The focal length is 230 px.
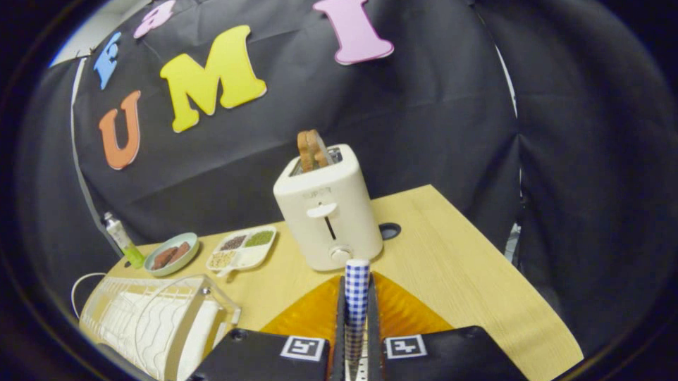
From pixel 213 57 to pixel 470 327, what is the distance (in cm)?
79.2

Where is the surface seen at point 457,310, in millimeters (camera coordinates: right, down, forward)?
(122, 149, 184)

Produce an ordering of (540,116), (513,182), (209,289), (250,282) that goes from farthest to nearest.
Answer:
(513,182), (540,116), (250,282), (209,289)

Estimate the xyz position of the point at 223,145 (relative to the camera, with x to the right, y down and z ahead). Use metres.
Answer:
(-0.332, -0.144, 0.573)

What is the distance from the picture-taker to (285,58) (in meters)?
0.494

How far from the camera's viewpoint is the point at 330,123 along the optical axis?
555 mm

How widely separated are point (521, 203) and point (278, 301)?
795 mm

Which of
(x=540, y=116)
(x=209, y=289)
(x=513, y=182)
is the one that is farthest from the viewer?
(x=513, y=182)

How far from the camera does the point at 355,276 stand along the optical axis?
0.116 meters

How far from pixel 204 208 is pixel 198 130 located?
0.906 feet

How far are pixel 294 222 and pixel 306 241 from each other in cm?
3.5

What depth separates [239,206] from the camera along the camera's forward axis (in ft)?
2.075

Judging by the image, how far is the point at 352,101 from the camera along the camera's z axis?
534 millimetres

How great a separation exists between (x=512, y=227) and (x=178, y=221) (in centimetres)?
119.7

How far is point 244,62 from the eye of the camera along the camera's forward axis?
19.45 inches

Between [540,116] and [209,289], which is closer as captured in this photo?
[209,289]

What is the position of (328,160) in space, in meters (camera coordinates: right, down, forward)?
(-0.016, -0.053, 0.345)

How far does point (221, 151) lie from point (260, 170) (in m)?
0.137

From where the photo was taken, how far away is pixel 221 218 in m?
0.646

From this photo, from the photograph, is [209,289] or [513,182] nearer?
[209,289]

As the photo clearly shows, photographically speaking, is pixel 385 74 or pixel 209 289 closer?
pixel 209 289

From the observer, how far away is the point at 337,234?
292 millimetres

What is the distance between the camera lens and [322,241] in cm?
29.1
